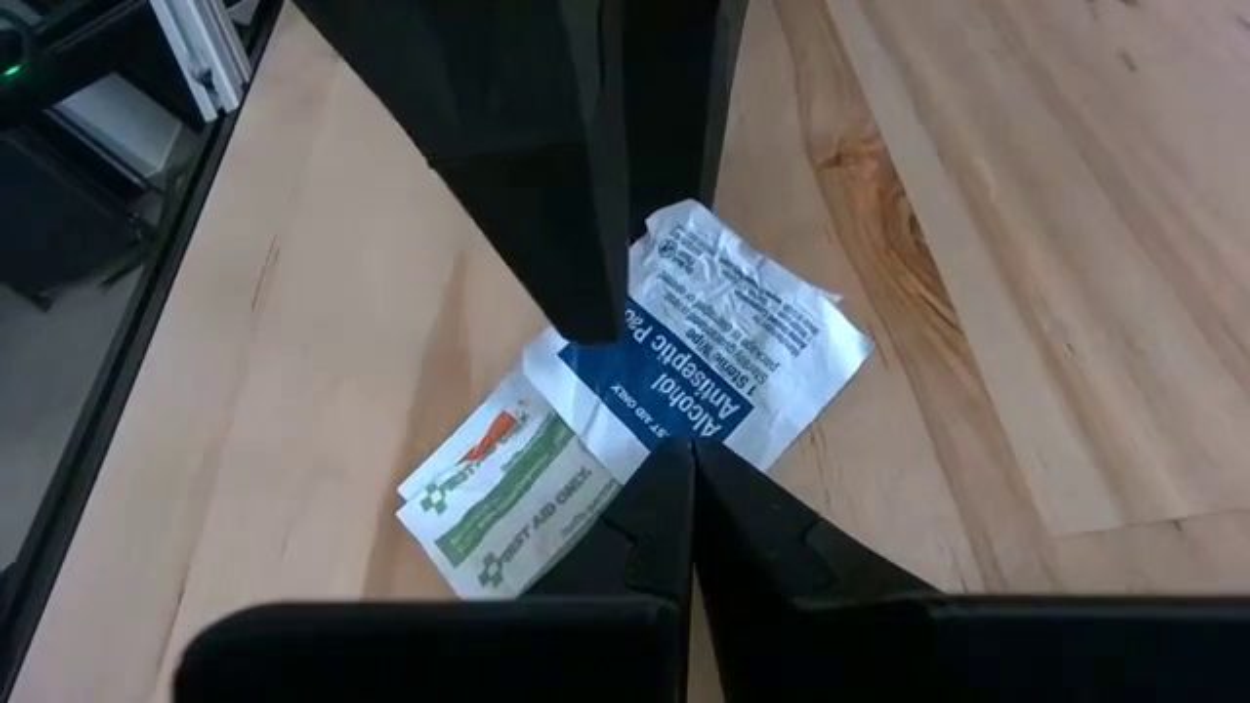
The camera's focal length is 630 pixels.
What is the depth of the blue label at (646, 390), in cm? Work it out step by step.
Actual size ~ 1.7 cm
Edges: (619, 418), (690, 347)
Size in pixels = sqrt((690 - 619)**2 + (418 - 347)**2) = 100 px
Depth = focal length * actual size / size in pixels = 630 * 1.7 / 100 = 10.7 cm
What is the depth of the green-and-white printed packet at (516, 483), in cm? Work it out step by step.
Actual size ~ 3.4 cm
Edges: (435, 565), (571, 429)
Size in pixels = sqrt((571 - 435)**2 + (565 - 429)**2) = 192 px
Depth = focal length * actual size / size in pixels = 630 * 3.4 / 192 = 11.2 cm
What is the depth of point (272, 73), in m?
0.23
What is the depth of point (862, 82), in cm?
12.7
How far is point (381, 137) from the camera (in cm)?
18.2
